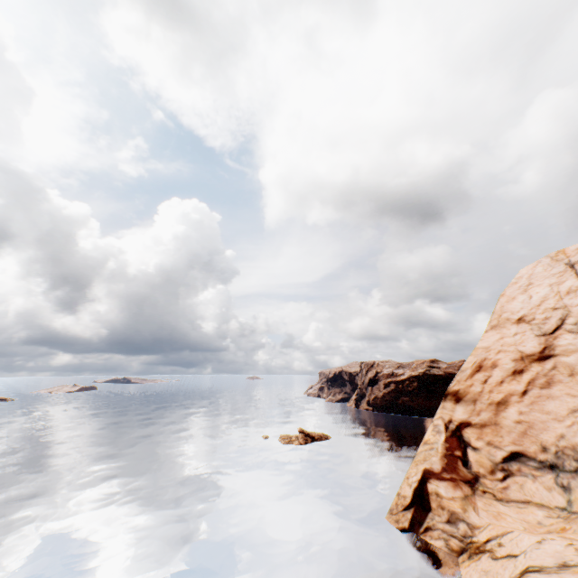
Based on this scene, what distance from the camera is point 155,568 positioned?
809 inches

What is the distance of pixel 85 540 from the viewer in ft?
78.2

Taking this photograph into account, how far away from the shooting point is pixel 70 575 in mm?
19859

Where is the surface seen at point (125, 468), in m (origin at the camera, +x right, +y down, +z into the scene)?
(-22.90, 25.18, 40.59)

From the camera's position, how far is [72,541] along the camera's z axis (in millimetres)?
23703

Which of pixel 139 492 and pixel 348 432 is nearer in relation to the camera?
pixel 139 492

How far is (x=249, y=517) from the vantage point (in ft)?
89.8

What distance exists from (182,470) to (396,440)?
128ft

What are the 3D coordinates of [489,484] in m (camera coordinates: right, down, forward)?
(19.05, 18.53, 27.39)

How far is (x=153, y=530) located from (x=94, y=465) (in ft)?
76.4

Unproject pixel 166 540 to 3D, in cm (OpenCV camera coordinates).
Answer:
(-1010, 2075, 2384)

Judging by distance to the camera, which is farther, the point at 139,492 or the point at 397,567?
the point at 139,492

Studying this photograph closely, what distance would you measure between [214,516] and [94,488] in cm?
1706

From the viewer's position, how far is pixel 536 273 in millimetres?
35562

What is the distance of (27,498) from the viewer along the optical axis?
3127cm

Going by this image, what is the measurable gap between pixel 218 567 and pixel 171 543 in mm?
5400

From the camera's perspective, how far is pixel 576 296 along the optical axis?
29812 mm

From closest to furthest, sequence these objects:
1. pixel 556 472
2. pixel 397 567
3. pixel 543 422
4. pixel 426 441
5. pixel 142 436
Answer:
1. pixel 397 567
2. pixel 556 472
3. pixel 543 422
4. pixel 426 441
5. pixel 142 436

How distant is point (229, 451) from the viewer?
48.7m

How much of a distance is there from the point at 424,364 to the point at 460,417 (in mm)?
49789

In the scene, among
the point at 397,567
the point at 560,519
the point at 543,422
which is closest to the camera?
the point at 397,567

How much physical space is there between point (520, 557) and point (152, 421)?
77677 millimetres

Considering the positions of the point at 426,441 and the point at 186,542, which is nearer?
the point at 186,542
